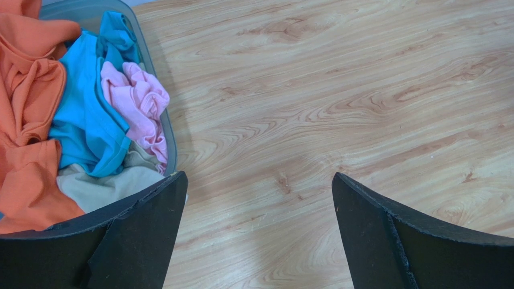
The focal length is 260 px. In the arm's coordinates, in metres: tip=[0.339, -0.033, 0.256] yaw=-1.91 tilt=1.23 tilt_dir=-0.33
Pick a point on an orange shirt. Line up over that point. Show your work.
Orange shirt: pixel (36, 207)
Where the gripper would land: (266, 218)
Error right in the image: about -0.250 m
Error up in the image: about 0.001 m
Image right, in the arm's axes = (cos(yaw), sin(yaw)) = (cos(-1.91), sin(-1.91)) = (-0.333, -0.943)
Image up, in the arm's axes = (-sin(yaw), cos(yaw)) = (0.943, -0.333)
Move = error right * image right + error up * image up = -0.250 * (-0.333, -0.943) + 0.001 * (0.943, -0.333) = (0.084, 0.235) m
Target = tip + move = (0.339, -0.033) + (0.084, 0.235) = (0.423, 0.202) m
Length of the move = sqrt(0.084^2 + 0.235^2) = 0.250 m
Already lined up (within 0.02 m)? 0.250 >= 0.02, so no
